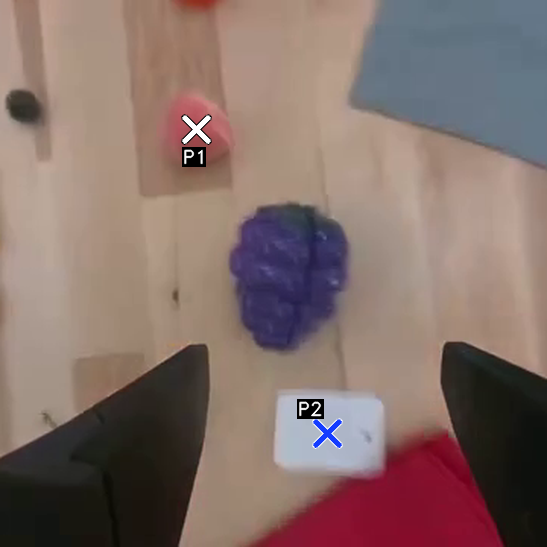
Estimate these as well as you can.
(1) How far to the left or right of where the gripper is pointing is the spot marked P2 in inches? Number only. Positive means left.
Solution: -0.4
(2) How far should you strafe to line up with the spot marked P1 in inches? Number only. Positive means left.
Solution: +1.8
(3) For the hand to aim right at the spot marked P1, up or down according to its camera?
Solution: up
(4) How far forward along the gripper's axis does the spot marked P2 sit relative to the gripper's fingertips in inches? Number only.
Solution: 3.5
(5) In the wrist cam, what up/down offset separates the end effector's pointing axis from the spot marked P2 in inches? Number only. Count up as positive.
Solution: -3.6
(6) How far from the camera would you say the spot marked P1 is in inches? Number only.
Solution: 8.4
